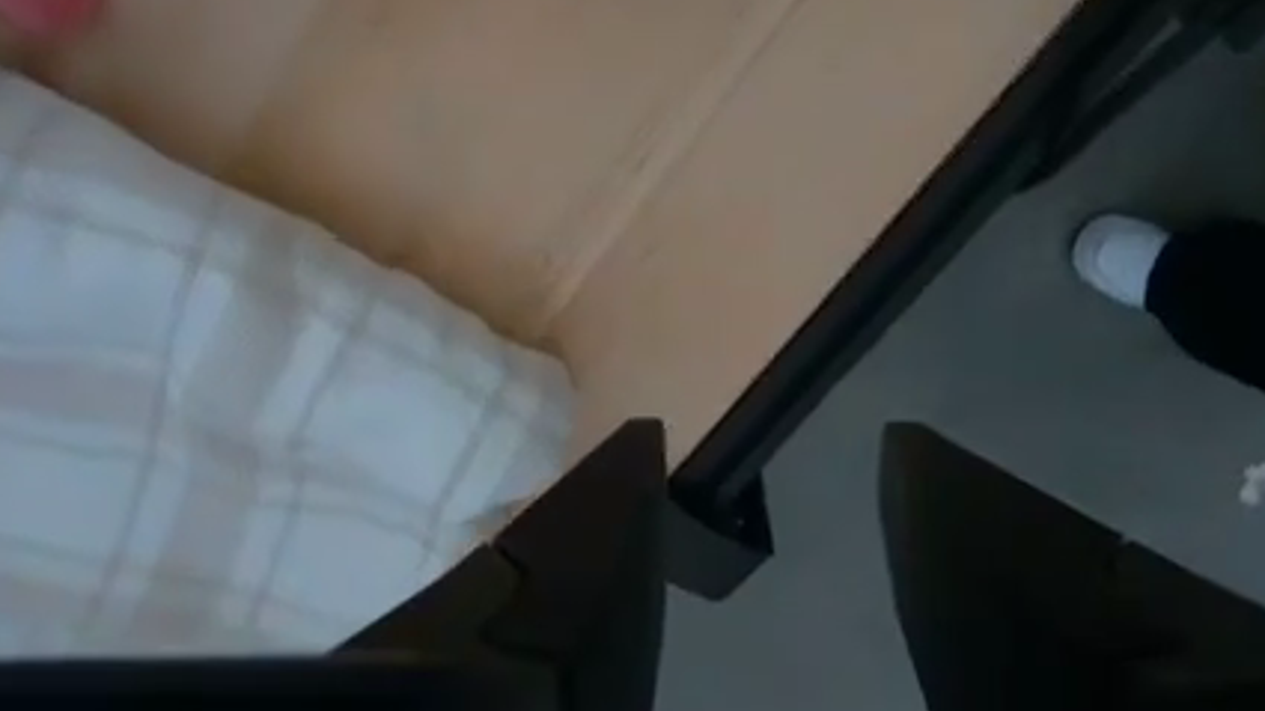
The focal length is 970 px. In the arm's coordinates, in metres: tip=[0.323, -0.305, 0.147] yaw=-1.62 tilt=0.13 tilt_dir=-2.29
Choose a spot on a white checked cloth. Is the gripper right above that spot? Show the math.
White checked cloth: pixel (81, 385)
Going straight down, the gripper lands at: (668, 133)
Offset right in the image ~ -0.145 m
Offset up in the image ~ -0.049 m
Image right, in the arm's axes = (cos(yaw), sin(yaw)) = (cos(-1.62), sin(-1.62)) = (-0.049, -0.999)
Image up, in the arm's axes = (-sin(yaw), cos(yaw)) = (0.999, -0.049)
Move = offset right * image right + offset up * image up = -0.145 * (-0.049, -0.999) + (-0.049) * (0.999, -0.049) = (-0.042, 0.147) m
New position = tip + move = (0.323, -0.305) + (-0.042, 0.147) = (0.281, -0.158) m
Length of the move = sqrt((-0.042)**2 + 0.147**2) = 0.153 m
Lined up (within 0.02 m)? 0.153 >= 0.02, so no
